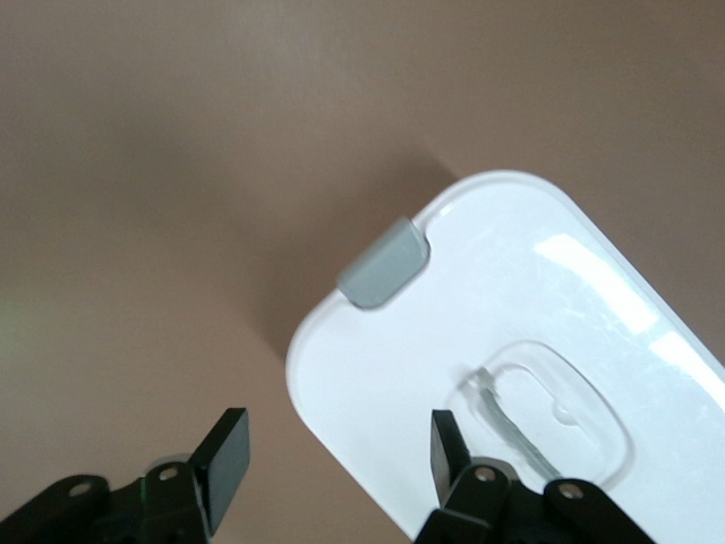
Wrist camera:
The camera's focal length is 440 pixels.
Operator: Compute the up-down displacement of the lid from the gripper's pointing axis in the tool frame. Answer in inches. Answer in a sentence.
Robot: Move 1.1 in up.
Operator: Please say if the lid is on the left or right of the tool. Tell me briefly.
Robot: Right, no doubt.
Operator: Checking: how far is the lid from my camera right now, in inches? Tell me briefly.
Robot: Somewhere near 11.4 in.
